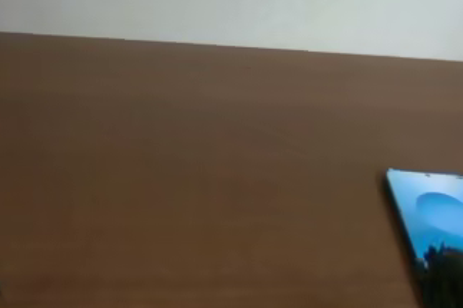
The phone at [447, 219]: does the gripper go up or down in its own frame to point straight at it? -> down
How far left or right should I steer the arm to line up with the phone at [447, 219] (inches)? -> right 7.0 in
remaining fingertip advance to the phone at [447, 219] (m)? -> approx. 0.210 m
